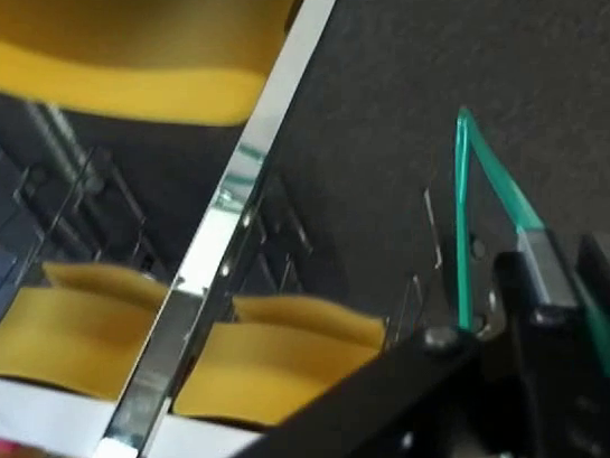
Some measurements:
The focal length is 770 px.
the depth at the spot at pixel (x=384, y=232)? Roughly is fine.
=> 244 centimetres.
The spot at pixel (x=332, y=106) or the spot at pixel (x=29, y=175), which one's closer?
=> The spot at pixel (x=332, y=106).
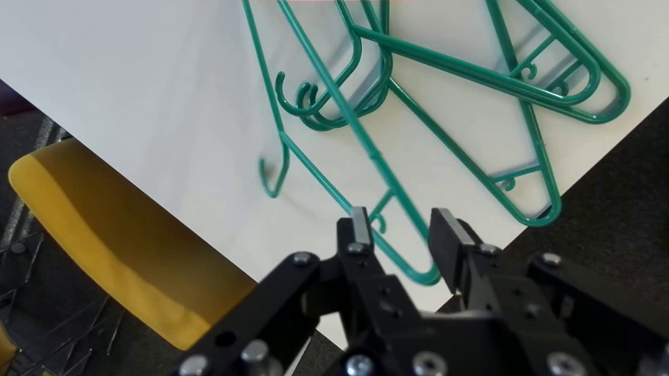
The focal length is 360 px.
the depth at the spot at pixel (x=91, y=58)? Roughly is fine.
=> 52 centimetres.
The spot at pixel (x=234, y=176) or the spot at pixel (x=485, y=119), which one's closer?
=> The spot at pixel (x=485, y=119).
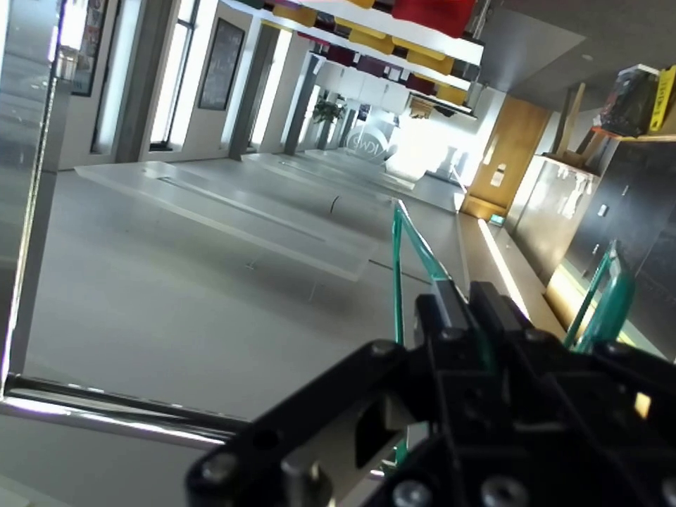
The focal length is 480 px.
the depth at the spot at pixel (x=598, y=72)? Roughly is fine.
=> 543 centimetres.
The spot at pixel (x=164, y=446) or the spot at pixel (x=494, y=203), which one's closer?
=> The spot at pixel (x=164, y=446).
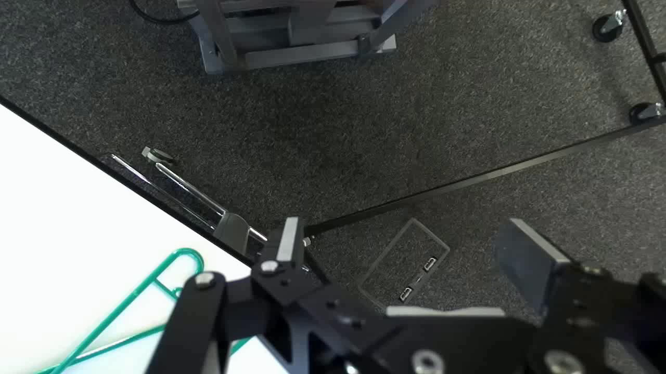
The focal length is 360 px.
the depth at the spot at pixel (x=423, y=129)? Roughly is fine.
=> 130 centimetres.
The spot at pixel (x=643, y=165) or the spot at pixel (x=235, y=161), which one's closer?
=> The spot at pixel (x=235, y=161).
